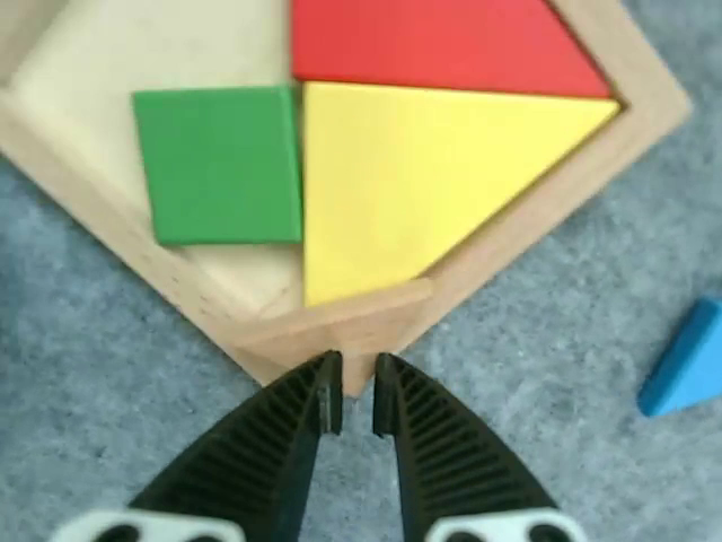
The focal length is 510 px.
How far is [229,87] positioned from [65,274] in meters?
0.068

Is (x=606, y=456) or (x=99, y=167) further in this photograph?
(x=606, y=456)

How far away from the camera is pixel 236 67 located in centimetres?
11.5

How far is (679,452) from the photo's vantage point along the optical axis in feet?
0.471

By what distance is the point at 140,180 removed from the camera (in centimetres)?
12.3

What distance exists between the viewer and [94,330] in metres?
0.138

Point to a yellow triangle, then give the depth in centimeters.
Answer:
[417,182], 11.4 centimeters

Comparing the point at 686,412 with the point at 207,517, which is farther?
the point at 686,412

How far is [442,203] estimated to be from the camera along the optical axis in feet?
0.378

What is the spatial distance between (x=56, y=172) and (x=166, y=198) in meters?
0.027

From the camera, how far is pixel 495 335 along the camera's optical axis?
0.135m

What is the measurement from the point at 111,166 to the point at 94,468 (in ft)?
0.294

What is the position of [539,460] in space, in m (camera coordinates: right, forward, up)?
(0.047, 0.146, -0.054)

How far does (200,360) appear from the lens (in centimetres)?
14.0

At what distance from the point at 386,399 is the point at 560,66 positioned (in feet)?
0.262

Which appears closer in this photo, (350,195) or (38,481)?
(350,195)

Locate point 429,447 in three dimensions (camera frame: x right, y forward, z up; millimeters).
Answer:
(10, 92, -32)

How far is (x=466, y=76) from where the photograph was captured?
10.8cm
